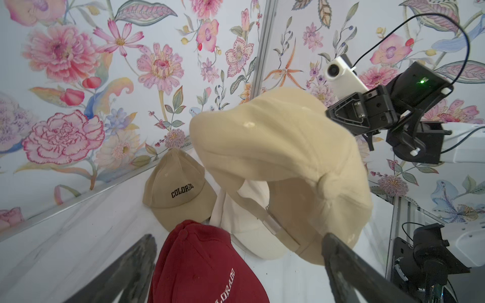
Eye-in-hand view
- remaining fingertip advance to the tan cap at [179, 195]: 31 centimetres
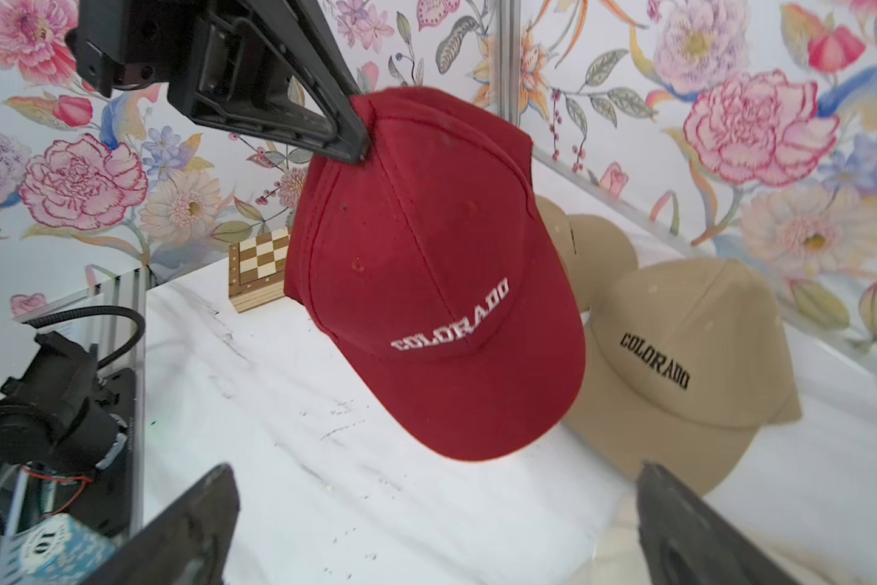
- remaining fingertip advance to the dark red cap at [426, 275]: 10 centimetres
